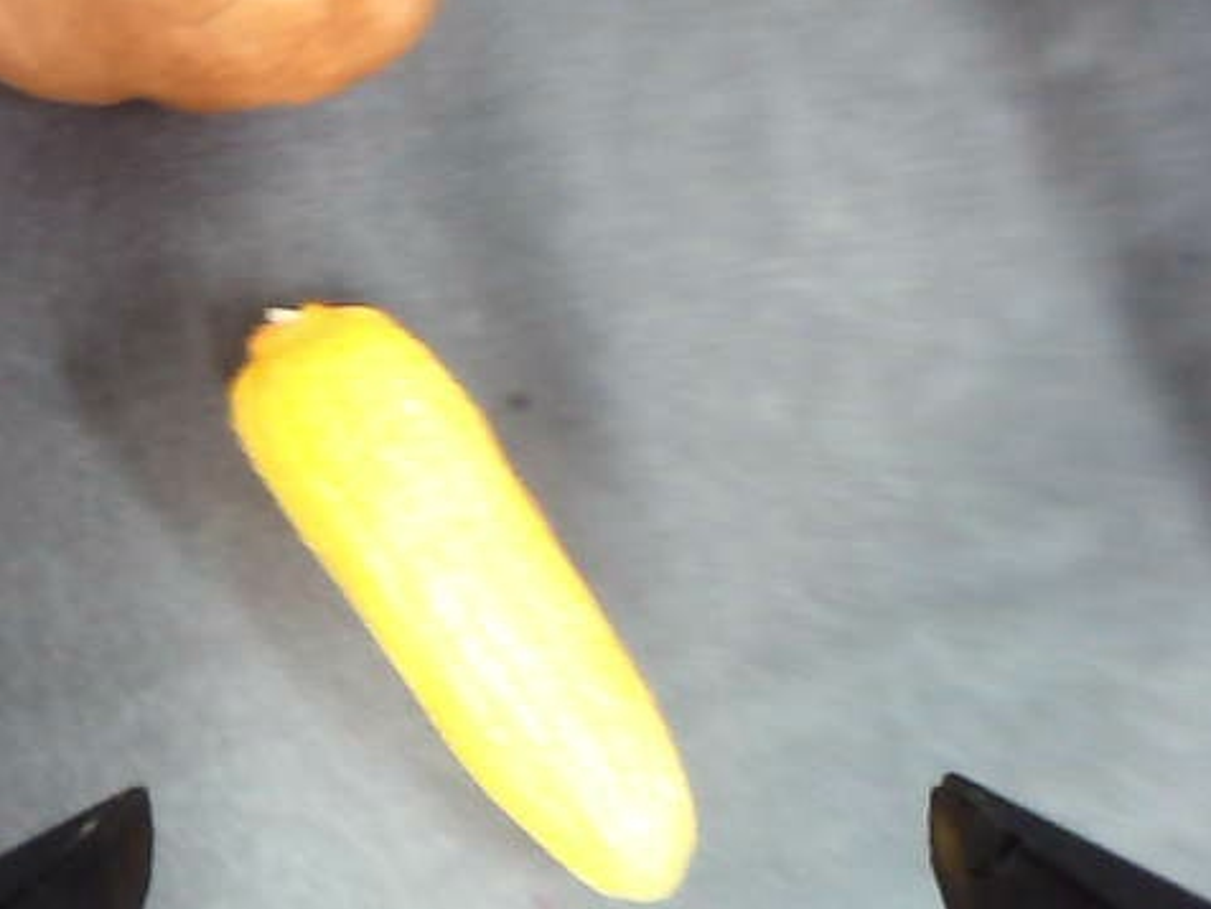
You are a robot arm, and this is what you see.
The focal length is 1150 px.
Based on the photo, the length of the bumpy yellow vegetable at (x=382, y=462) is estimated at 5 in.
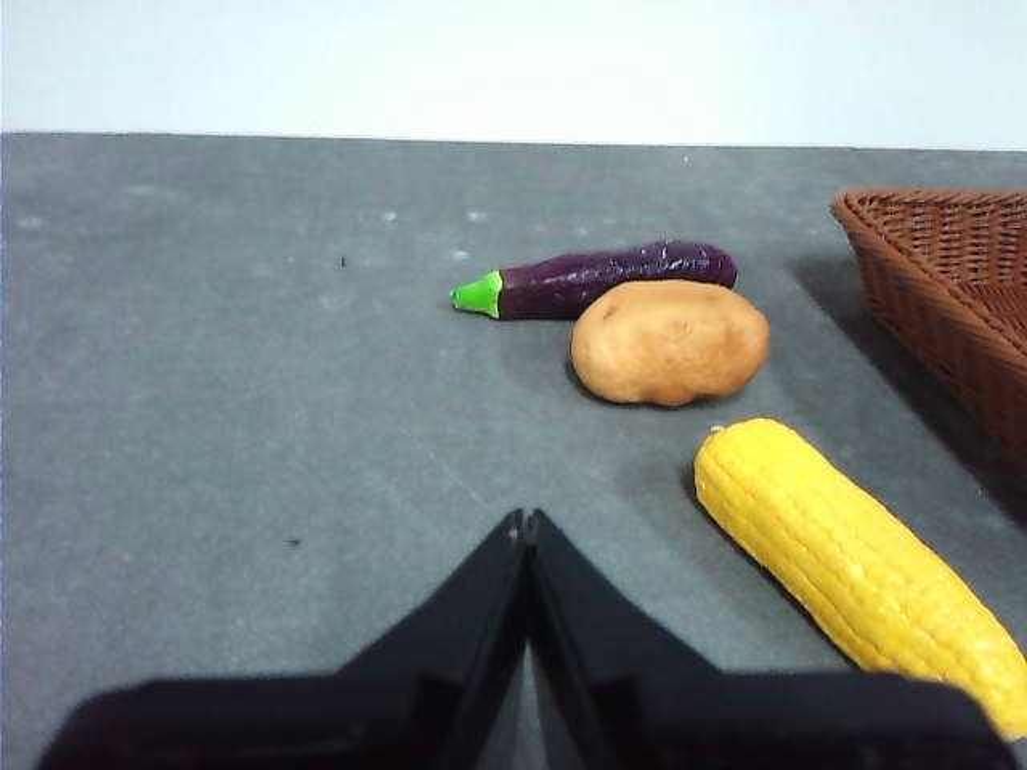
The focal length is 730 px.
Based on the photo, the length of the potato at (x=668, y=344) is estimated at 4 in.
